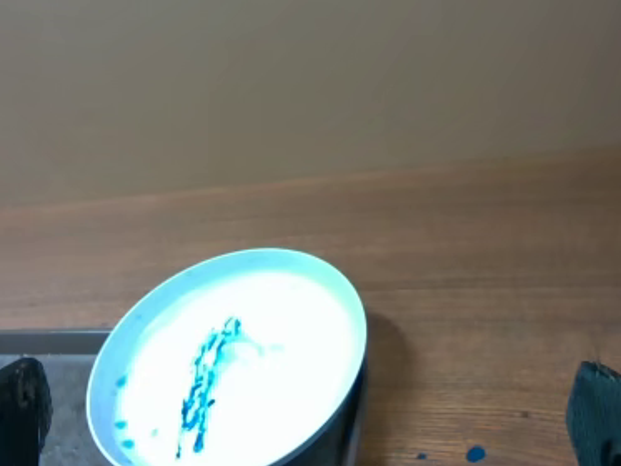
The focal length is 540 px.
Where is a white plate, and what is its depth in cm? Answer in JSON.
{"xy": [260, 307], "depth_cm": 39.6}
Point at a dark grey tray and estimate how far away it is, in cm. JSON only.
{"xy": [65, 348], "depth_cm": 42.8}
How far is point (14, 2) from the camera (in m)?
0.619
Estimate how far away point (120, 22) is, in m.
0.607
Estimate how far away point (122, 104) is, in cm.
65.5
